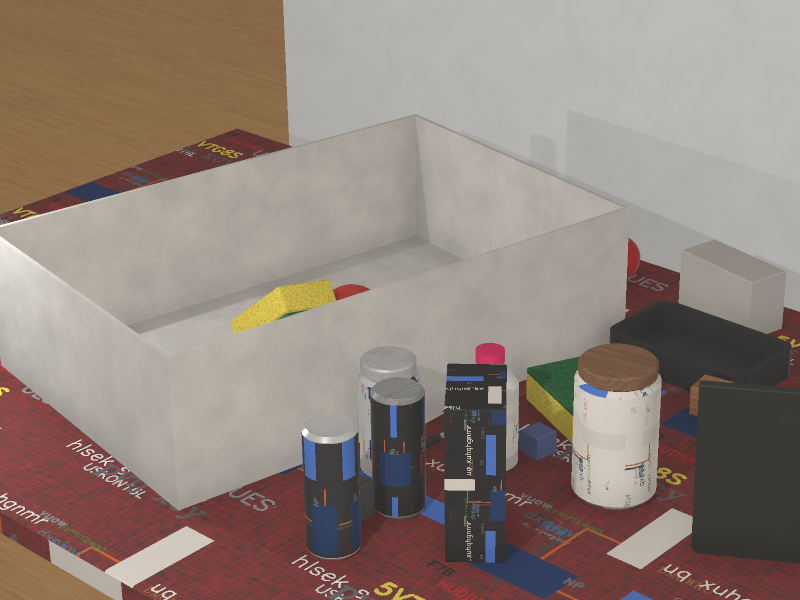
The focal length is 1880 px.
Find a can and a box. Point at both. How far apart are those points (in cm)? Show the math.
Can: pixel (331, 486), depth ~ 174.4 cm
Box: pixel (475, 462), depth ~ 172.9 cm
Offset in the image plane ~ 13.5 cm
Depth offset = 174.4 - 172.9 = 1.5 cm
Total distance = sqrt(offset in the image plane**2 + depth offset**2) = sqrt(13.5**2 + 1.5**2) = 13.6 cm
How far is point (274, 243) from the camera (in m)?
2.33
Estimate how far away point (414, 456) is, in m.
1.82
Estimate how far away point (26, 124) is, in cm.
522.1
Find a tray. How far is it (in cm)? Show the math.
Location: (704, 346)
Opposite edges: (616, 323), (781, 381)
Size in the image = sqrt((781 - 616)**2 + (381 - 323)**2) = 175 px
Physical size ~ 19.8 cm
Depth = focal length * physical size / size in the image = 1880 * 19.8 / 175 = 212.7 cm
